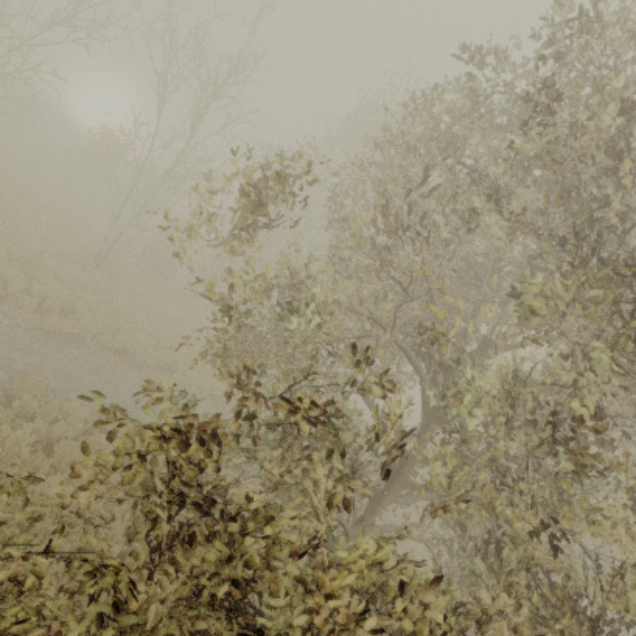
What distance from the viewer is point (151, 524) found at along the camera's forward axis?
4197mm

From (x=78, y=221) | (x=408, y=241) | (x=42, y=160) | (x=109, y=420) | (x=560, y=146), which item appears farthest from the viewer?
(x=42, y=160)

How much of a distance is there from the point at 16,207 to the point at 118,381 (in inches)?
306

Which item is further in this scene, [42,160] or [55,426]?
[42,160]

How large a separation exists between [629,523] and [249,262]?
217 inches

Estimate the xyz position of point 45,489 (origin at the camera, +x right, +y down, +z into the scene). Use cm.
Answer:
(-457, 288, 896)

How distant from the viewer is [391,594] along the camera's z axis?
3.69m

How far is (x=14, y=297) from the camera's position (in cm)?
1389

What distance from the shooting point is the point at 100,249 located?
17.8m

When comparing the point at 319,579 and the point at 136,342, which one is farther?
the point at 136,342

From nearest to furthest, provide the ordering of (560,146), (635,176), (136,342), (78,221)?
(635,176) < (560,146) < (136,342) < (78,221)

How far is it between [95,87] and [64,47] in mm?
5230

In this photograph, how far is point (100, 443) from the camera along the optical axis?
11.4 metres

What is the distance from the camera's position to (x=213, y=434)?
13.0 feet

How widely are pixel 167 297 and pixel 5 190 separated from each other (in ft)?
22.4

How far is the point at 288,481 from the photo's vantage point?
4513 millimetres

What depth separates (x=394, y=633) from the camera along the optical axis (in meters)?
3.46

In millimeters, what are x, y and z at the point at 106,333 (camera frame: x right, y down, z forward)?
(-6401, 439, 15860)

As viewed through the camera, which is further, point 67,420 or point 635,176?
point 67,420

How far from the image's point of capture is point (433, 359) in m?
8.65

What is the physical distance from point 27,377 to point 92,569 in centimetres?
1038

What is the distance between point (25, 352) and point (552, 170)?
12233 millimetres

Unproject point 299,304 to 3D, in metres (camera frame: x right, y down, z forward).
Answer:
(-0.24, -0.22, 7.41)
